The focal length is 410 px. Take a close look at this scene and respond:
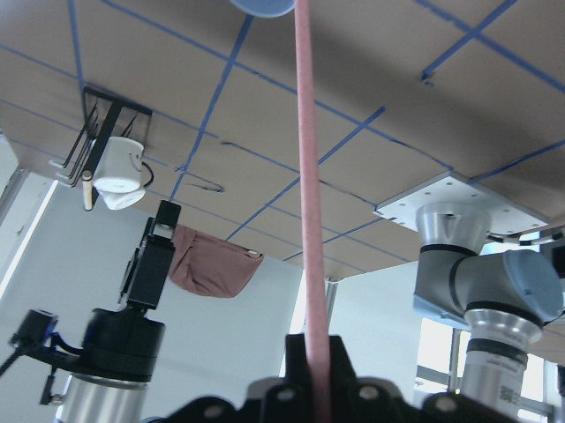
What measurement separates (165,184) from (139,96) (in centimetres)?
35.3

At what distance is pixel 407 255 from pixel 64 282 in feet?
3.962

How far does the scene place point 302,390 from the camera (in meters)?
0.114

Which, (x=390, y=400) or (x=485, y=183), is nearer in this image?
(x=390, y=400)

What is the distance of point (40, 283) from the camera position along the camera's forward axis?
1.443m

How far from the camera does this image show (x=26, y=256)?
1437 mm

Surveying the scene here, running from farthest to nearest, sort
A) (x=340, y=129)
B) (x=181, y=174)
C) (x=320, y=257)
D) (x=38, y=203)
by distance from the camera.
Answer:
(x=38, y=203), (x=181, y=174), (x=340, y=129), (x=320, y=257)

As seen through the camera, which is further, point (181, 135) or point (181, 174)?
point (181, 174)

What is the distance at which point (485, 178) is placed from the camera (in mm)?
701

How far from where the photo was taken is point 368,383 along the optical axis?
11.7cm

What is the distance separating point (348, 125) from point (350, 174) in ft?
0.485

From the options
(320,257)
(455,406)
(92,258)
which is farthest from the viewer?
(92,258)

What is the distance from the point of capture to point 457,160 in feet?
2.232

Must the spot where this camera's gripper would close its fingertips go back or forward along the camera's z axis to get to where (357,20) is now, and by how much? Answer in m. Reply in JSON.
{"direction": "forward", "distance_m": 0.338}

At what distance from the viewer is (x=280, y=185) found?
36.75 inches

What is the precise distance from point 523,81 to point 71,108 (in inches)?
32.89

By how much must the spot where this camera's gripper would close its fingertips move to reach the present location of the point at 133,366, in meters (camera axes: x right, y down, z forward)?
(-0.177, 0.110, 0.281)

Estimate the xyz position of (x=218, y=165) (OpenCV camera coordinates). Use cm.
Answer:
(-15.6, -9.9, 92.2)

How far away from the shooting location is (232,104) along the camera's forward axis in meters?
0.715

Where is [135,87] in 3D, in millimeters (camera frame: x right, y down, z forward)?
(-277, -221, 743)

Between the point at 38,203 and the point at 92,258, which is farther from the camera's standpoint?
the point at 92,258

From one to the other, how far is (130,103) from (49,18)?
0.191 m

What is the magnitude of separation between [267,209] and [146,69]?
47.4 centimetres

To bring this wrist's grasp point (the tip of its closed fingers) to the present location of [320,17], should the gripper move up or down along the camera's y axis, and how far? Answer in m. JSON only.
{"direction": "up", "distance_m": 0.298}

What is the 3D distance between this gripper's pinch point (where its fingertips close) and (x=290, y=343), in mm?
18

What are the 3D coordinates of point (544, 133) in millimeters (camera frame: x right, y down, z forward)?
(364, -107, 576)

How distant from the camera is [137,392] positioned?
1.420 feet
